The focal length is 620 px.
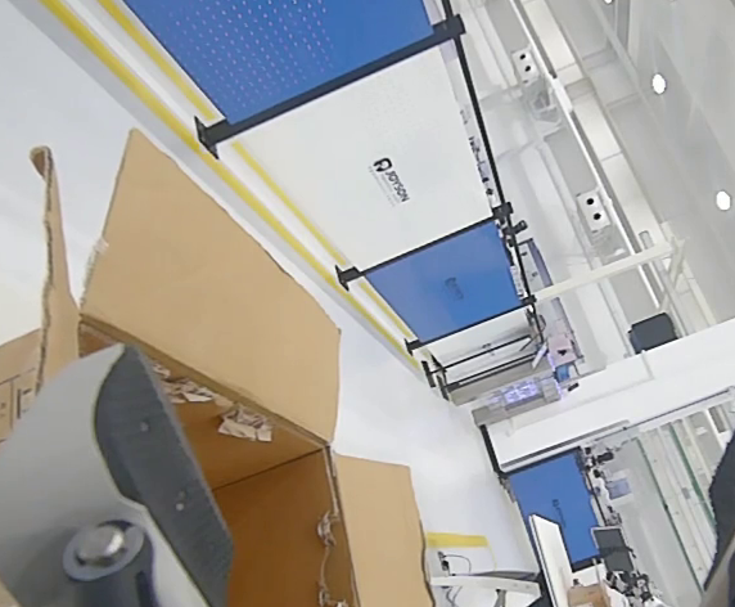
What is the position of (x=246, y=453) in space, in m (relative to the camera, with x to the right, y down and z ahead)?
(-0.104, 0.128, 0.532)

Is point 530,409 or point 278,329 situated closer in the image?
point 278,329

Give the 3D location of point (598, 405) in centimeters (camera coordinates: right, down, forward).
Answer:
(210.1, 92.4, 535.4)

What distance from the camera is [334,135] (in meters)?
2.884

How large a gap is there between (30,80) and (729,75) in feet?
21.283

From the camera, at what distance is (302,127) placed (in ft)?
9.252

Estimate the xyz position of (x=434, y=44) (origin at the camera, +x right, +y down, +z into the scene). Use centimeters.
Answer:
(27.0, -102.7, 251.7)

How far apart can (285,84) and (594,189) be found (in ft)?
17.320

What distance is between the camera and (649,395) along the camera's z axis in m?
5.152

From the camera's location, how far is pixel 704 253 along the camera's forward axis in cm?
644.1

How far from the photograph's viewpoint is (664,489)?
20.441 feet

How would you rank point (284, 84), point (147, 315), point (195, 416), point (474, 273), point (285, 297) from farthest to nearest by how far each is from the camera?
point (474, 273) > point (284, 84) > point (285, 297) > point (195, 416) > point (147, 315)

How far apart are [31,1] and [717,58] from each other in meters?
6.427

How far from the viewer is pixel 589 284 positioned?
6.703 metres

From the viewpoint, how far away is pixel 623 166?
710.1 cm

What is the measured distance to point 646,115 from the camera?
7.213m

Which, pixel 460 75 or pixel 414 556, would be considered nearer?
pixel 414 556

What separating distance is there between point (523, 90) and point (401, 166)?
16.149ft

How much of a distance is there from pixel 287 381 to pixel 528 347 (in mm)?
5021

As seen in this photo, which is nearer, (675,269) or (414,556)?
(414,556)

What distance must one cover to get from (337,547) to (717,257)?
23.043ft

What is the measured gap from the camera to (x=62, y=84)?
6.263 feet

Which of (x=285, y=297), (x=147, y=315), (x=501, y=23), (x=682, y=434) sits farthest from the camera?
(x=501, y=23)
